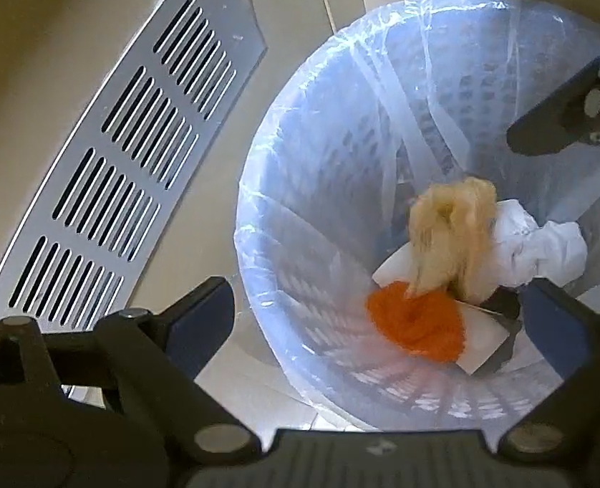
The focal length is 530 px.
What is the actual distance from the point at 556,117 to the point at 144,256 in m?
0.189

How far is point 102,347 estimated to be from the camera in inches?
3.76

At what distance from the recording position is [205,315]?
0.128 meters

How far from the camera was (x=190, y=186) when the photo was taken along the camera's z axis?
0.848 feet

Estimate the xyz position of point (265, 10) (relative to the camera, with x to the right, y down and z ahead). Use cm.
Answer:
(-2.0, -11.6, 25.1)

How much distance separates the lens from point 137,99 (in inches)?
7.93

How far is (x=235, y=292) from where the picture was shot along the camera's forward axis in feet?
1.122

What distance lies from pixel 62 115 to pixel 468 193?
0.892 ft

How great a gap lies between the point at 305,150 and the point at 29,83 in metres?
0.175

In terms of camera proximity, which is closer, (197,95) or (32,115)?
(32,115)

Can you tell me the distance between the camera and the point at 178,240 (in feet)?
0.876

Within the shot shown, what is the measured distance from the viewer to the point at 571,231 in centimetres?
33.4

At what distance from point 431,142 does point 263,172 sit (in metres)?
0.152

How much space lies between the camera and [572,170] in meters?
0.321

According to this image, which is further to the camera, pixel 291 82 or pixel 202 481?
pixel 291 82

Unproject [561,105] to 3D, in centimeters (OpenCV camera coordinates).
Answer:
(7.2, -3.7, 13.1)

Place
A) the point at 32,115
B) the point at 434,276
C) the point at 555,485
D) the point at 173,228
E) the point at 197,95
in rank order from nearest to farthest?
the point at 555,485, the point at 32,115, the point at 197,95, the point at 173,228, the point at 434,276

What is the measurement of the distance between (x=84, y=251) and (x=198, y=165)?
75 millimetres

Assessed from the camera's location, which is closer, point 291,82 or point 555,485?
point 555,485

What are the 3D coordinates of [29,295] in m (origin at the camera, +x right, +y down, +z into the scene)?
(-0.105, 0.023, 0.189)

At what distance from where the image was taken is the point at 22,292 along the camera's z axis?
0.608 feet

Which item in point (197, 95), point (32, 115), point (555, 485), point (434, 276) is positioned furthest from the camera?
point (434, 276)

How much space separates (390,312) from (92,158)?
9.81 inches
